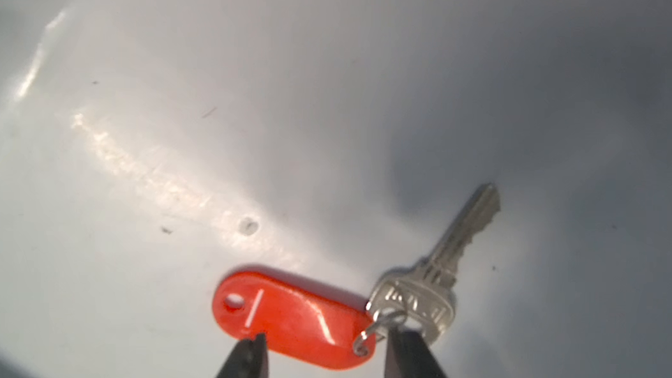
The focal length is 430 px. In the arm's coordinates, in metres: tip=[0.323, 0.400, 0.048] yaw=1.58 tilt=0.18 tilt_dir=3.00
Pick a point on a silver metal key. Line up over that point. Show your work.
Silver metal key: at (427, 294)
Where the gripper would land: (333, 288)
Error right in the picture ≈ 0.027 m
Error up in the picture ≈ -0.001 m
Picture right, in the arm's axes = (cos(yaw), sin(yaw)) = (cos(1.58), sin(1.58)) = (-0.009, 1.000)
Picture up, in the arm's axes = (-sin(yaw), cos(yaw)) = (-1.000, -0.009)
Move = error right × picture right + error up × picture up = 0.027 × (-0.009, 1.000) + (-0.001) × (-1.000, -0.009) = (0.001, 0.027) m
Target = tip + move = (0.323, 0.400) + (0.001, 0.027) = (0.324, 0.427) m
Length of the move = √(0.001² + 0.027²) = 0.027 m
Lined up to begin with (within 0.02 m)? 0.027 ≥ 0.02, so no
